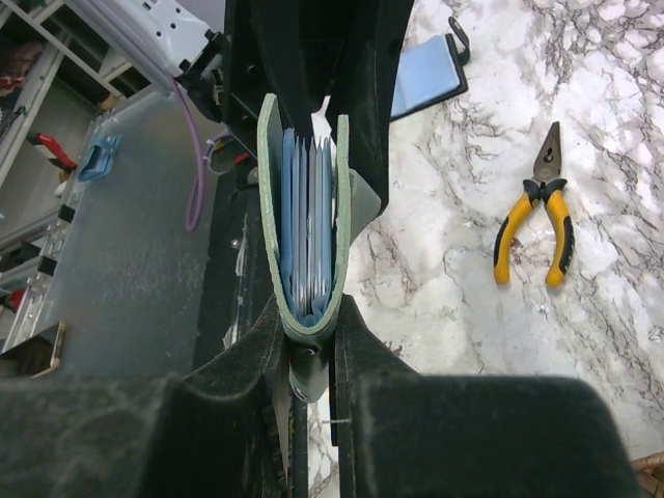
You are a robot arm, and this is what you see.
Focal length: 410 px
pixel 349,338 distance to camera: 0.101m
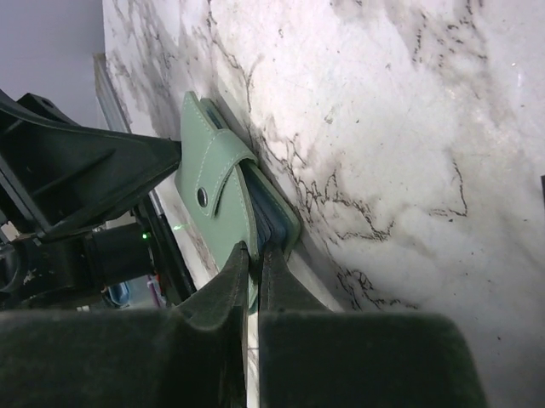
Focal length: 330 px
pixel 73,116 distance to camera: 0.537m
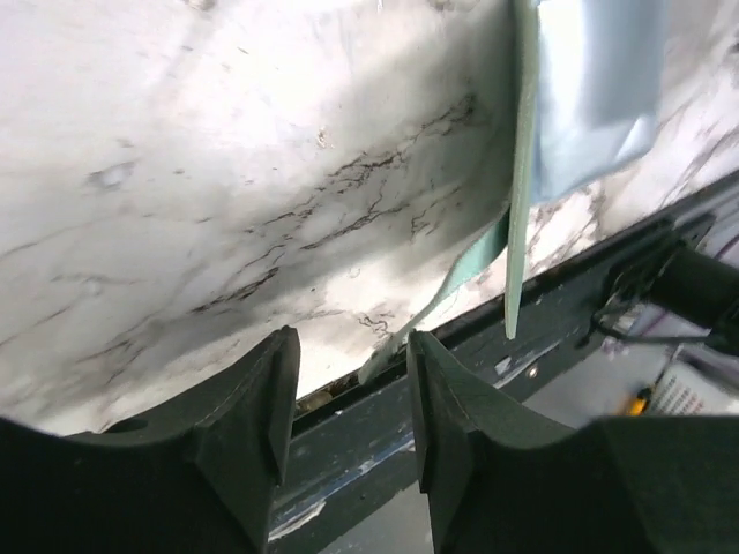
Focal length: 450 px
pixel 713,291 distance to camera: 0.376m
